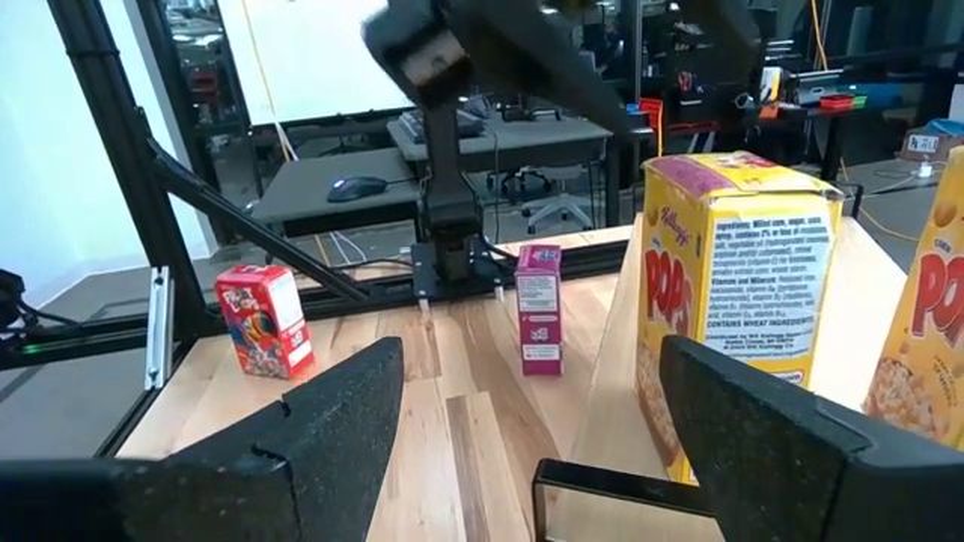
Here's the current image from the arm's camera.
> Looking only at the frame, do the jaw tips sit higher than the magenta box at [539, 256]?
No.
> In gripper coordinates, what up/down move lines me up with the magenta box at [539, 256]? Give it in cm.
The gripper's vertical error to the magenta box at [539, 256], expressed in its own frame, is 10.7 centimeters down.
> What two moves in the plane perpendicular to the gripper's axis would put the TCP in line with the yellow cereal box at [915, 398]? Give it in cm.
Move the gripper 14.1 centimeters right and 4.8 centimeters down.
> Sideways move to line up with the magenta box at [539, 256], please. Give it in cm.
Around 3.7 centimeters right.
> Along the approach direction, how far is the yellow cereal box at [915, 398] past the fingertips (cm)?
About 5.1 centimeters, forward only.
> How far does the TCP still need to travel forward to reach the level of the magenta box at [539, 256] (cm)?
The magenta box at [539, 256]: 37.9 centimeters.
